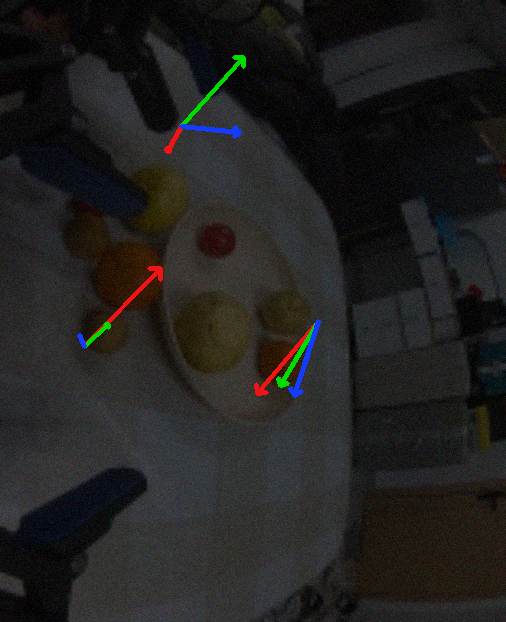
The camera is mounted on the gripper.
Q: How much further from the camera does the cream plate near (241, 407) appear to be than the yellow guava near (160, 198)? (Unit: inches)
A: 2.9
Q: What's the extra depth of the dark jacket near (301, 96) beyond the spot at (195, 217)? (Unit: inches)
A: 18.4
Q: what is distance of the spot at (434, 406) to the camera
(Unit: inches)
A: 65.6
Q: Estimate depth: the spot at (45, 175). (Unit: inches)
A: 2.7
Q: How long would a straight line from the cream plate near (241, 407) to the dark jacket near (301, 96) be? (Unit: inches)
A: 34.3
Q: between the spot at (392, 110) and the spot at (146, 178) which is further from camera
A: spot at (392, 110)
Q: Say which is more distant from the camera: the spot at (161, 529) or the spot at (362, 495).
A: spot at (362, 495)
